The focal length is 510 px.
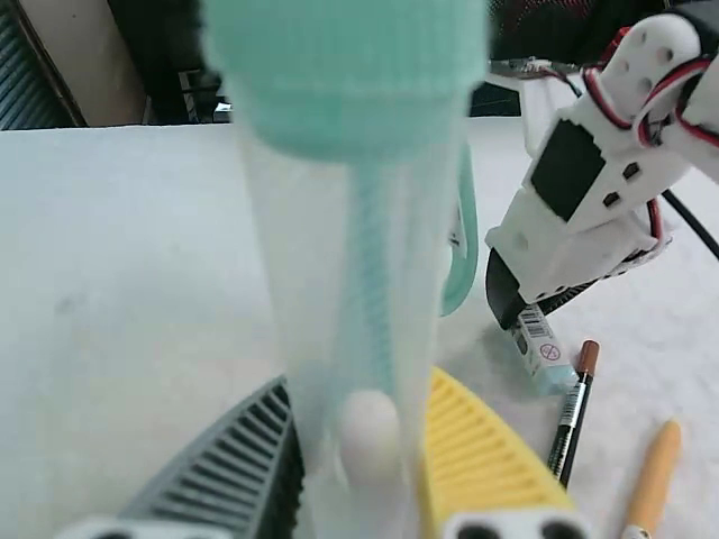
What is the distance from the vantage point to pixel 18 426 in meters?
0.248

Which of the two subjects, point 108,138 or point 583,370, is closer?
point 583,370

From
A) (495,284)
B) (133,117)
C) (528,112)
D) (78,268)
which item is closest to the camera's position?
(528,112)

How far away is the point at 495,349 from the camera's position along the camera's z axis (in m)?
0.289

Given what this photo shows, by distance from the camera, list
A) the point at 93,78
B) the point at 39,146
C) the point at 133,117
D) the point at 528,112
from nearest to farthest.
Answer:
the point at 528,112 → the point at 39,146 → the point at 93,78 → the point at 133,117

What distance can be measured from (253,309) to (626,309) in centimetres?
23.0

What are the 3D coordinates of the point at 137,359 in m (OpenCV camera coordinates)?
(-0.122, 0.051, 0.278)

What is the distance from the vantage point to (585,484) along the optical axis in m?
0.236

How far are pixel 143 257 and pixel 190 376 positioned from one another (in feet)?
0.346

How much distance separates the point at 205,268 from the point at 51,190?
155 mm

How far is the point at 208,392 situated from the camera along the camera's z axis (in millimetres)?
265

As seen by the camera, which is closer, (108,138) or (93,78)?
(108,138)

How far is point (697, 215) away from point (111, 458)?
0.419 meters

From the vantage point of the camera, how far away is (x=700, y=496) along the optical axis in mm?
232

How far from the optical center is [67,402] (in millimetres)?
258

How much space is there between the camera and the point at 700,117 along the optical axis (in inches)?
5.88

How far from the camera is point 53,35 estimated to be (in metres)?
0.890

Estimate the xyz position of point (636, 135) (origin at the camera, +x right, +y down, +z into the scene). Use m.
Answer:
(0.088, -0.042, 0.163)

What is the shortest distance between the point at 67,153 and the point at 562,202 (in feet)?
1.294

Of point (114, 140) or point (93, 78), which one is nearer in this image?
point (114, 140)

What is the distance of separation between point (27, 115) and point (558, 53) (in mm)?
925

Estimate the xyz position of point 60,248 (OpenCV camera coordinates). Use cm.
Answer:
(-20.0, -1.3, 33.9)

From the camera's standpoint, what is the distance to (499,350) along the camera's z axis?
289mm
